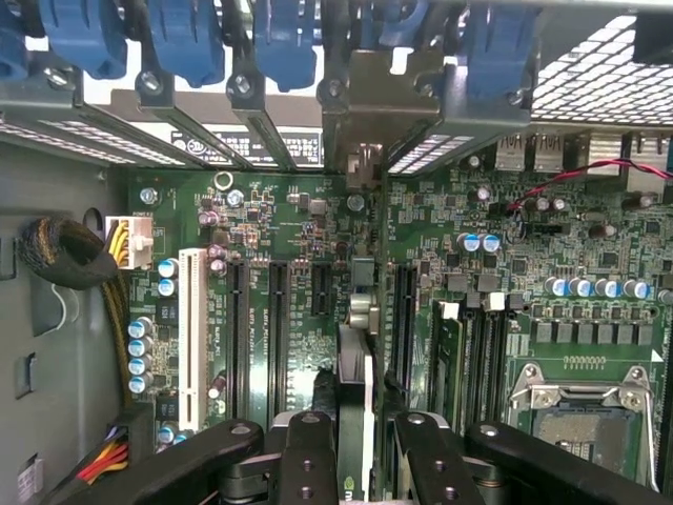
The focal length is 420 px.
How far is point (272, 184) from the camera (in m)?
0.201
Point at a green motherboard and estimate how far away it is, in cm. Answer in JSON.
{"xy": [590, 273], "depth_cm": 20.7}
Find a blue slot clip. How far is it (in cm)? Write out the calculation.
Pixel: (285, 42)
Edge pixels: (255, 46), (312, 46)
Size in the image = 312 - 255 = 57 px
Actual size ≈ 1.1 cm
Depth = focal length * actual size / size in the image = 420 * 1.1 / 57 = 8.1 cm
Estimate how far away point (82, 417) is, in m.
0.179
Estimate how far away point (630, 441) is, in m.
0.213
